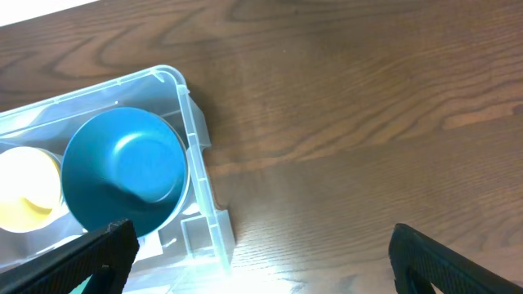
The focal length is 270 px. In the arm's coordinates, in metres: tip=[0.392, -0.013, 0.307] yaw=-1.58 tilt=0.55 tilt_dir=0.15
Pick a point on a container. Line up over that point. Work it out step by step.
Container: at (182, 264)
Going straight down, the gripper lands at: (279, 191)
Gap right in the picture ≈ -0.151 m
Gap up in the picture ≈ -0.113 m
Picture right, in the arm's axes = (cos(yaw), sin(yaw)) = (cos(-1.58), sin(-1.58)) = (-0.009, -1.000)
Picture up, in the arm's axes = (-sin(yaw), cos(yaw)) = (1.000, -0.009)
Move = gap right · picture right + gap up · picture up = -0.151 · (-0.009, -1.000) + (-0.113) · (1.000, -0.009) = (-0.112, 0.152) m
Goal = tip + move = (0.392, -0.013) + (-0.112, 0.152) = (0.280, 0.139) m
Distance to move = √((-0.112)² + 0.152²) = 0.189 m
Lined up before the move (within 0.02 m)? 0.189 ≥ 0.02, so no
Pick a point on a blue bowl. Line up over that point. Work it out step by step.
Blue bowl: at (126, 171)
Going straight down, the gripper lands at: (279, 191)
Gap right in the picture ≈ -0.228 m
Gap up in the picture ≈ 0.029 m
Picture right, in the arm's axes = (cos(yaw), sin(yaw)) = (cos(-1.58), sin(-1.58)) = (-0.009, -1.000)
Picture up, in the arm's axes = (-sin(yaw), cos(yaw)) = (1.000, -0.009)
Move = gap right · picture right + gap up · picture up = -0.228 · (-0.009, -1.000) + 0.029 · (1.000, -0.009) = (0.031, 0.228) m
Goal = tip + move = (0.392, -0.013) + (0.031, 0.228) = (0.423, 0.215) m
Distance to move = √(0.031² + 0.228²) = 0.230 m
Lined up before the move (within 0.02 m)? 0.230 ≥ 0.02, so no
